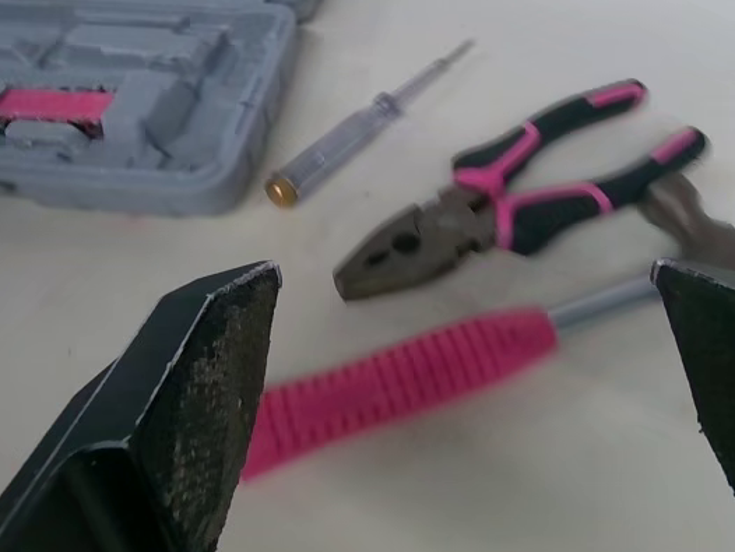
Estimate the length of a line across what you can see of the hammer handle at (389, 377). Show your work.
Physical size ~ 2.2 cm
Edges: (379, 351), (405, 419)
Size in the image = sqrt((405 - 379)**2 + (419 - 351)**2) = 73 px
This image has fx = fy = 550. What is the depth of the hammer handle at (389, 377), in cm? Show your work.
Depth = focal length * physical size / size in the image = 550 * 2.2 / 73 = 16.6 cm
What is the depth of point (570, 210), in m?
0.195
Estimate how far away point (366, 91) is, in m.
0.258
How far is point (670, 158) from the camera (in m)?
0.210
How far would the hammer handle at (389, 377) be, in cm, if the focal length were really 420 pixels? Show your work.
Depth = focal length * physical size / size in the image = 420 * 2.2 / 73 = 12.7 cm
